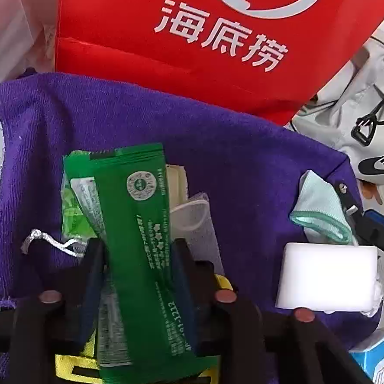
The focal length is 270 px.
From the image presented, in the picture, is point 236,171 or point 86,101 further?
point 236,171

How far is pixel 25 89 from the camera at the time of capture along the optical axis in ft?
0.424

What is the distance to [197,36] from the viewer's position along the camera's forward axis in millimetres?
157

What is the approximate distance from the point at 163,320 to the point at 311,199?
0.593ft

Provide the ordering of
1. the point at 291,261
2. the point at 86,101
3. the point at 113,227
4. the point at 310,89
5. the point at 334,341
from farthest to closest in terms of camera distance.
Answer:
the point at 310,89 > the point at 291,261 > the point at 86,101 > the point at 113,227 > the point at 334,341

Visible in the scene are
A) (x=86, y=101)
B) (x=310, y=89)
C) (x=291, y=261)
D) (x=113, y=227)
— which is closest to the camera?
(x=113, y=227)

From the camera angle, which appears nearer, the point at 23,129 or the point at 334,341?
the point at 334,341

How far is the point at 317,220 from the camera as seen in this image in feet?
0.721

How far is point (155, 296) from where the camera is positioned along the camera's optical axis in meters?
0.115

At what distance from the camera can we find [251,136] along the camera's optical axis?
22.9cm

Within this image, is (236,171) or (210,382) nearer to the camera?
(210,382)

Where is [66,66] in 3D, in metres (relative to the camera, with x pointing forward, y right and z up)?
(0.169, -0.092, 0.096)

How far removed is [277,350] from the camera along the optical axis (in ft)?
0.232

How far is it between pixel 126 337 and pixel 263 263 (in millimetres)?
136

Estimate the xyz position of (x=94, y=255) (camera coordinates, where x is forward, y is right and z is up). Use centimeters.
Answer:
(10.1, -3.9, -2.6)

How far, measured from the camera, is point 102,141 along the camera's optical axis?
177 mm

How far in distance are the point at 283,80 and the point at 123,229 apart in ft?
0.568

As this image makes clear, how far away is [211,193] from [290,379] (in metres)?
0.163

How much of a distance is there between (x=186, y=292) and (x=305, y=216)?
0.582ft

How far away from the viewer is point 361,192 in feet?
1.172

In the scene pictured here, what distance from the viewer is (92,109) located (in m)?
0.165

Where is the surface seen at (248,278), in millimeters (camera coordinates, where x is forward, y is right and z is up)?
(196, 45, -66)

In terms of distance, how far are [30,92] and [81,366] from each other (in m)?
0.160
